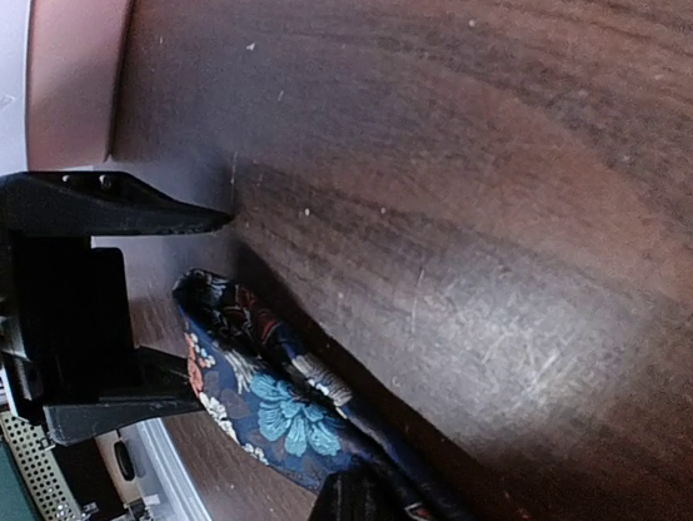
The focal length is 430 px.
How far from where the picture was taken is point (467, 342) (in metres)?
0.07

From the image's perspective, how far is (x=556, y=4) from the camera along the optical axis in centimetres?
4.9

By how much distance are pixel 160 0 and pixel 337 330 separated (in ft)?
0.73

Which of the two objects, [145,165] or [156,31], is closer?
[156,31]

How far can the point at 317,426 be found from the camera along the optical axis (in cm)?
9.1

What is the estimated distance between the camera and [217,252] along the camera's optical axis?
0.16 meters

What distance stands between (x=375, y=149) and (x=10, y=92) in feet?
2.08

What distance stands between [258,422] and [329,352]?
0.086 ft

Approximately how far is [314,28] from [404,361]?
81mm

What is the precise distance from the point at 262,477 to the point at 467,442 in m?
0.12

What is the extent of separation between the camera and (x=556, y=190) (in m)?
0.06

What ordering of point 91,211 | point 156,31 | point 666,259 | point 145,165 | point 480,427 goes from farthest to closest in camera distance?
1. point 145,165
2. point 156,31
3. point 91,211
4. point 480,427
5. point 666,259

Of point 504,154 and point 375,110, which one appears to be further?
point 375,110

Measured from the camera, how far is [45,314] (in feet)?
0.45

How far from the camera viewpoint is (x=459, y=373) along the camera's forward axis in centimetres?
7.4

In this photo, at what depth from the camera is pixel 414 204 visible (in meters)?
0.08

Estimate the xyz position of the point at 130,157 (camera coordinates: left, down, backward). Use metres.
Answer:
(0.157, -0.075, -0.276)

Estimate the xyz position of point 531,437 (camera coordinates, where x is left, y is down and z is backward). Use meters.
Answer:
(-0.031, 0.030, -0.063)

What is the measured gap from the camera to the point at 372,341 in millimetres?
92

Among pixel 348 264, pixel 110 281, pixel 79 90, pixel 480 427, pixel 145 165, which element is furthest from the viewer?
pixel 79 90

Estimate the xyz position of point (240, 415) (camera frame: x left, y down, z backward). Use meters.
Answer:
(0.028, 0.041, -0.107)

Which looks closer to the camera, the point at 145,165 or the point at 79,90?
the point at 145,165

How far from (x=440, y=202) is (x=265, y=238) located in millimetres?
65
